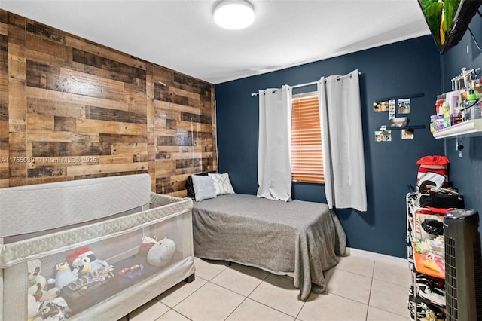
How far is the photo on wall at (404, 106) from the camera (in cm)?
250.2
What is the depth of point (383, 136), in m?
2.623
